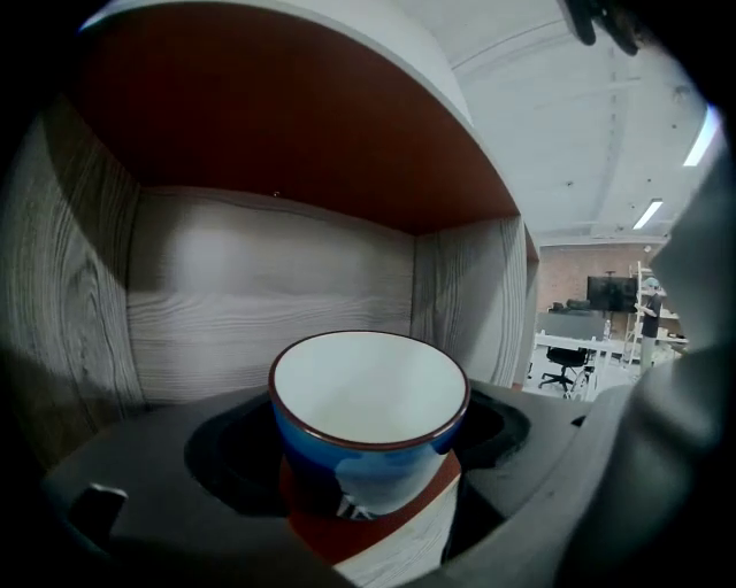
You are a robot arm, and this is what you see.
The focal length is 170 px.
<question>Compute the depth of point (x=411, y=237) in camera coordinates.
(A) 108 millimetres
(B) 218 millimetres</question>
<answer>(B)</answer>
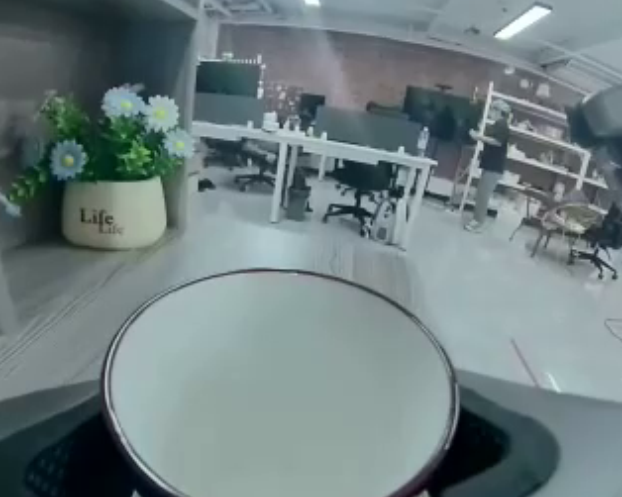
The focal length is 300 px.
<question>Compute the depth of the office desks at (x=327, y=149) in camera coordinates.
(A) 2301 millimetres
(B) 1500 millimetres</question>
<answer>(A)</answer>
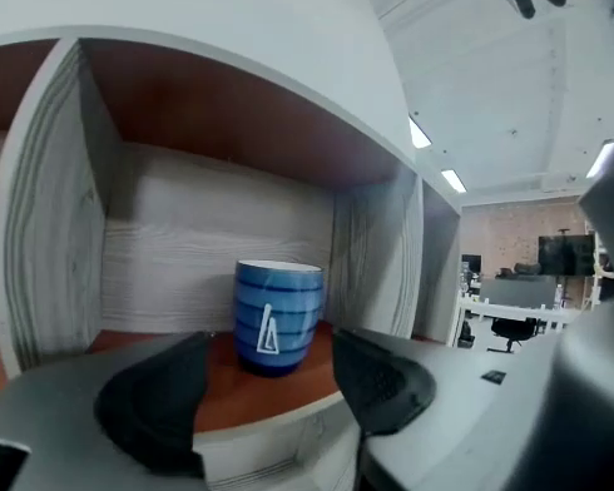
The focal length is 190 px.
<question>Compute the depth of the cup at (x=277, y=317) in camera coordinates.
(A) 191 millimetres
(B) 126 millimetres</question>
<answer>(B)</answer>
